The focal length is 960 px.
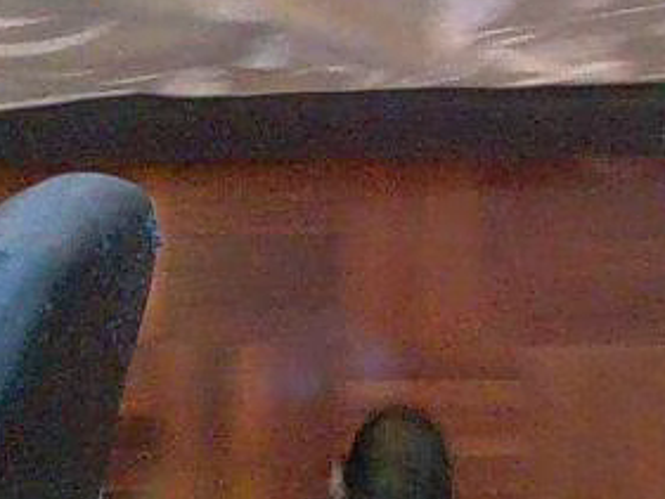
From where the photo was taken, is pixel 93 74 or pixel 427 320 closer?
pixel 93 74

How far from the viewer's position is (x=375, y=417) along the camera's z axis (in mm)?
713

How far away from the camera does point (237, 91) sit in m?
0.433

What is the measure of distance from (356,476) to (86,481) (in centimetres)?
62.5

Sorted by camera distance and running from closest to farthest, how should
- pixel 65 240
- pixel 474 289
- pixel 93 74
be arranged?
pixel 65 240
pixel 93 74
pixel 474 289

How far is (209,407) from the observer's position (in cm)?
71.6

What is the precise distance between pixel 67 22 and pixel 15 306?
1.071 ft

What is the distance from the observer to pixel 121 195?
0.314ft

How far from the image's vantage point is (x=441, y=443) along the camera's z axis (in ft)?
2.336

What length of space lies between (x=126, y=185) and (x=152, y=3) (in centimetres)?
27.7

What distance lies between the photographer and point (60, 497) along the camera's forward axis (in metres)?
0.078

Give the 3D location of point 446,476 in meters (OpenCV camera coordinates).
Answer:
(0.083, 0.164, 0.704)

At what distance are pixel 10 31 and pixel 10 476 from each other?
0.343m

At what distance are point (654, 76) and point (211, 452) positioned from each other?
44.1 cm

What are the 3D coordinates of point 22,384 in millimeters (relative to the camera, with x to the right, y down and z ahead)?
(-22, 9, 70)

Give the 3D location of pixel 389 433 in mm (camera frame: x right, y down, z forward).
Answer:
(41, 133, 701)

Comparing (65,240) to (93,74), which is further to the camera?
(93,74)

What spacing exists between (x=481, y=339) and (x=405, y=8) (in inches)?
15.18

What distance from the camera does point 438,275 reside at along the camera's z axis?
2.321 feet

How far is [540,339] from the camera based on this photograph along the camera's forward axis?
0.708 metres

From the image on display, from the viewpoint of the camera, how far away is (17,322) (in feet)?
0.233

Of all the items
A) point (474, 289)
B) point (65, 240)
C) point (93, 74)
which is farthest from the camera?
point (474, 289)

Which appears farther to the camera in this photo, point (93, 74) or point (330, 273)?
point (330, 273)
